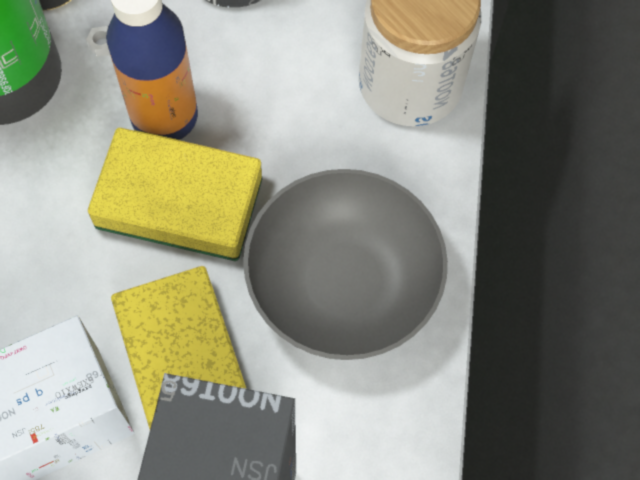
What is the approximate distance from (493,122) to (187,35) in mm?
619

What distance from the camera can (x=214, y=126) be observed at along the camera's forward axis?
31.36 inches

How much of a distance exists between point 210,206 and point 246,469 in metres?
0.272

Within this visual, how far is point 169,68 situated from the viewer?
70.4 centimetres

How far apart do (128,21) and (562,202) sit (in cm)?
37.1

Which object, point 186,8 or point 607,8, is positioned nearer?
point 607,8

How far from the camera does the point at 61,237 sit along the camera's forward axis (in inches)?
29.98

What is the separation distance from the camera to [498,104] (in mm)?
1327

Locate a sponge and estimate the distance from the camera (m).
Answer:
(175, 334), 0.711 m

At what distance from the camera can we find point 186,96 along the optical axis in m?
0.751

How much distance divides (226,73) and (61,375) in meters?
0.277

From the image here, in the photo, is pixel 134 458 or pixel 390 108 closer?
pixel 134 458

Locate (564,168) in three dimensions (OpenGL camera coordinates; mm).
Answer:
(192, 56, -854)

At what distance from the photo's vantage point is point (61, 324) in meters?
0.659

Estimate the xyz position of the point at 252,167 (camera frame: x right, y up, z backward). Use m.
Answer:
(-0.047, 0.050, -0.752)

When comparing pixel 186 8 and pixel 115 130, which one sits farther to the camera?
pixel 186 8

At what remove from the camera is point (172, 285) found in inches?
28.49

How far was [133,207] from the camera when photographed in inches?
29.09
